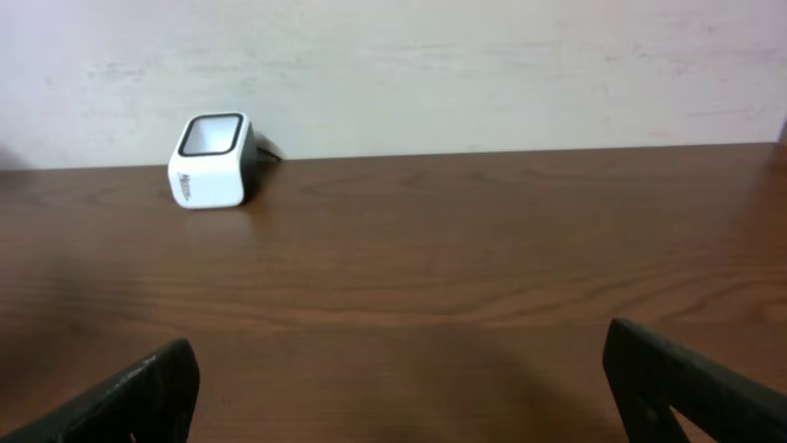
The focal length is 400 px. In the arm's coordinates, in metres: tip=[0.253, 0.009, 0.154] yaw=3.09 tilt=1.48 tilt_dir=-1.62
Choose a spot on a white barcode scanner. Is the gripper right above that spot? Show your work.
White barcode scanner: pixel (212, 170)
Going straight down, the gripper lands: below the picture
Offset right in the picture ~ -0.215 m
Offset up in the picture ~ 0.371 m
Picture right, in the arm's axes = (cos(yaw), sin(yaw)) = (cos(3.09), sin(3.09)) = (-0.999, 0.052)
Picture up, in the arm's axes = (-sin(yaw), cos(yaw)) = (-0.052, -0.999)
Move = offset right * picture right + offset up * picture up = -0.215 * (-0.999, 0.052) + 0.371 * (-0.052, -0.999) = (0.195, -0.382) m
New position = tip + move = (0.253, 0.009) + (0.195, -0.382) = (0.448, -0.373) m
Length of the move = sqrt(0.195**2 + (-0.382)**2) = 0.429 m
Lined up (within 0.02 m)? 0.429 >= 0.02, so no
